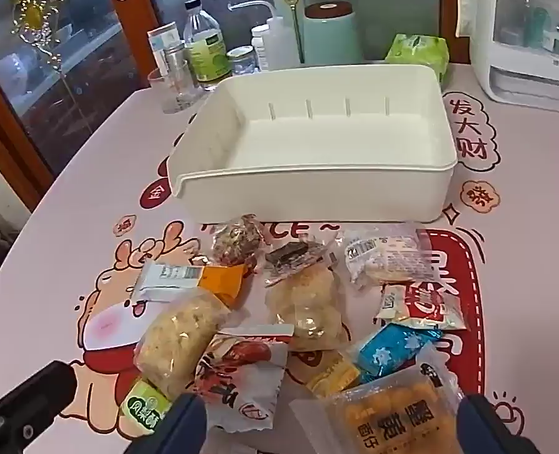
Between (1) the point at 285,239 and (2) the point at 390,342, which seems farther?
(1) the point at 285,239

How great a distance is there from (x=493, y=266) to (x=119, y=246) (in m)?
0.462

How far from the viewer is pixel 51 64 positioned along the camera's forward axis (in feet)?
2.994

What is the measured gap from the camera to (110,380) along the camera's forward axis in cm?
35.5

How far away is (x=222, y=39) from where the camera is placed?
711 mm

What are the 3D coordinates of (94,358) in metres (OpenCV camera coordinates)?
(-0.214, 0.137, 0.378)

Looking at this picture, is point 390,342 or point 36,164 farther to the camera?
point 36,164

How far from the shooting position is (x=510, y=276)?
0.333m

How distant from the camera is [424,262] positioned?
33.6 cm

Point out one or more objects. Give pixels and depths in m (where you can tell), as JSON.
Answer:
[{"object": "empty white bin", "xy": [324, 177], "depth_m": 0.375}, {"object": "green pineapple cake pack", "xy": [146, 405], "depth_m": 0.308}, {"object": "clear yellow egg-yolk pastry pack", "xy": [396, 430]}, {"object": "blue pack", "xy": [392, 352], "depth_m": 0.292}]

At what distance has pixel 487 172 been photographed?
44.1cm

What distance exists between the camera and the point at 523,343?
0.284m

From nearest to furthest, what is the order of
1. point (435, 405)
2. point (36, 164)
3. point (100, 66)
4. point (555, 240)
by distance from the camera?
point (435, 405) < point (555, 240) < point (36, 164) < point (100, 66)

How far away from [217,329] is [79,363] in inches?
7.16

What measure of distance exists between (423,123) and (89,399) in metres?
0.566

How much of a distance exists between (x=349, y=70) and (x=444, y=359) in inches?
16.40

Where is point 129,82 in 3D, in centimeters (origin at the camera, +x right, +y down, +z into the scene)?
(-83.4, -81.6, 190.0)

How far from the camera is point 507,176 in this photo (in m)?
0.429
